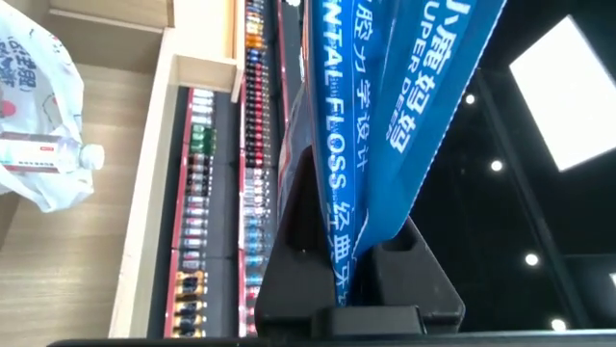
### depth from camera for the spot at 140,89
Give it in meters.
0.865 meters

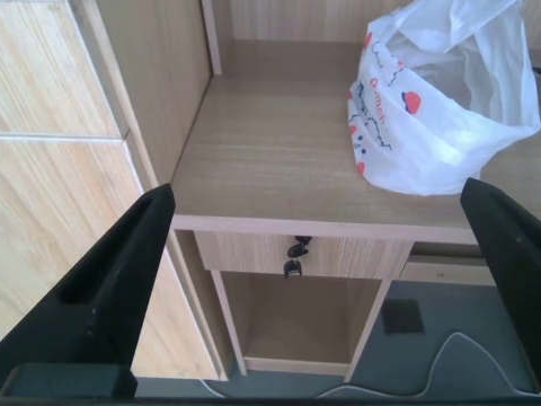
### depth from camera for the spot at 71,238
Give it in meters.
0.533 meters

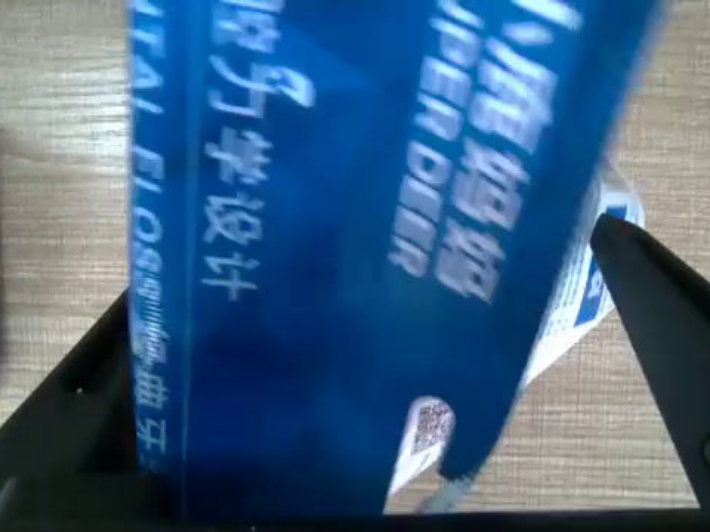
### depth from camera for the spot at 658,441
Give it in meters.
0.199 meters

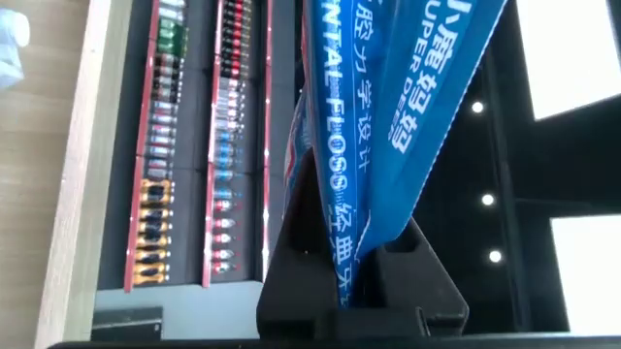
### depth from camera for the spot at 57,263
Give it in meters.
0.368 meters

